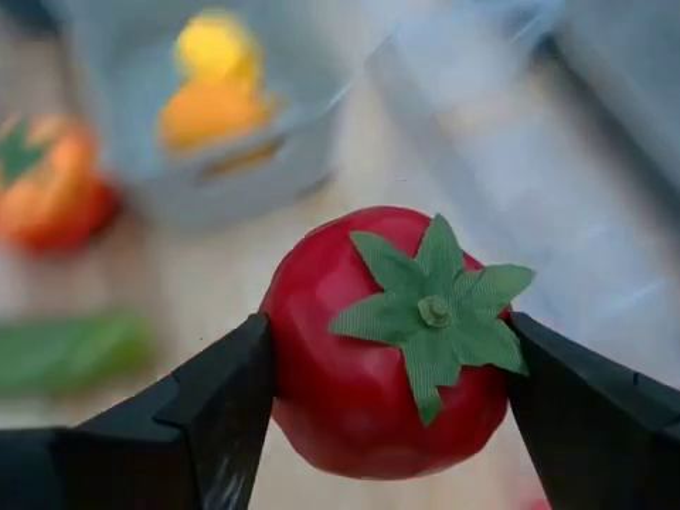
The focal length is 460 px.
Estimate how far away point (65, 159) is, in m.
0.259
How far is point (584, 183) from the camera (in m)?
0.320
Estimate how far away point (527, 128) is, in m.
0.339
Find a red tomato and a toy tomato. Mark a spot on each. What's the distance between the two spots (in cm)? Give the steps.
Red tomato: at (346, 410), depth ≈ 8.8 cm
Toy tomato: at (384, 306), depth ≈ 9.0 cm
Gap across the image ≈ 2.1 cm
Depth gap = 9.0 - 8.8 = 0.2 cm
Total distance = √(gap across the image² + depth gap²) = √(2.1² + 0.2²) = 2.1 cm
